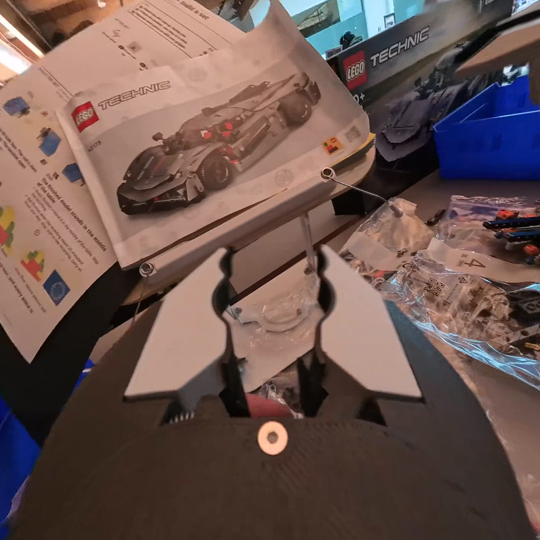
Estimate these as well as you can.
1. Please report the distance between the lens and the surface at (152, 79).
0.258 m
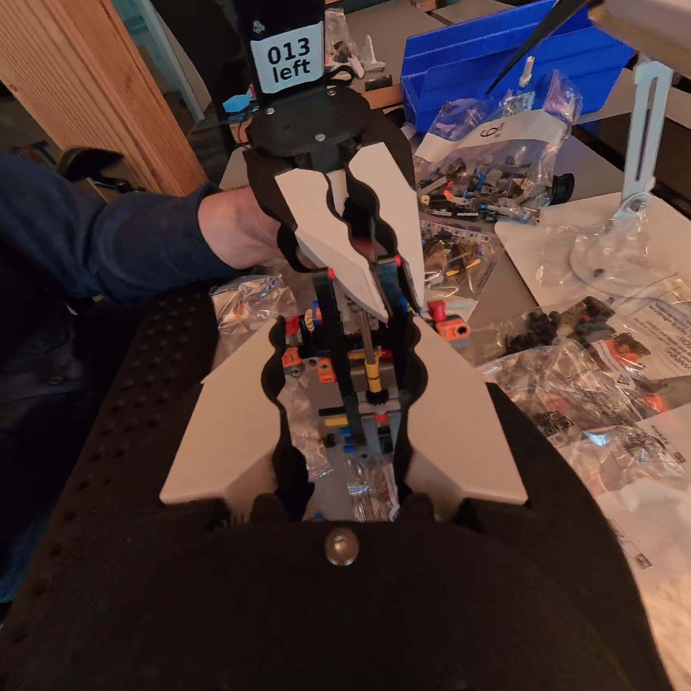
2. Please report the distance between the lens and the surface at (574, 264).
0.276 m
